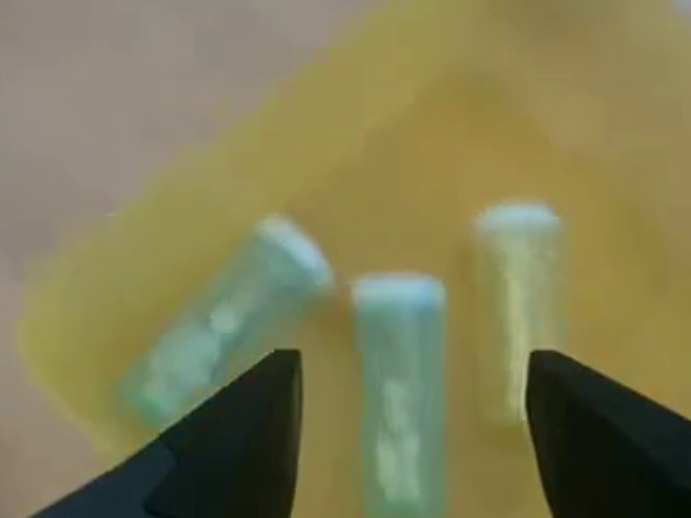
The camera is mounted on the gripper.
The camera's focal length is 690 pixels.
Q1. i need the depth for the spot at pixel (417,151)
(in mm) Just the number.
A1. 241

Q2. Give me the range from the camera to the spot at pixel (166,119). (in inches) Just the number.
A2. 9.0

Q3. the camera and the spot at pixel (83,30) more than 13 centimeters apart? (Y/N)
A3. Y

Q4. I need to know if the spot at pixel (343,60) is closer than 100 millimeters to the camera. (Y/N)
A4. N

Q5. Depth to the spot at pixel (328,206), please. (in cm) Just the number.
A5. 22.8

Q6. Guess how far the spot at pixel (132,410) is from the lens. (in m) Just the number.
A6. 0.195

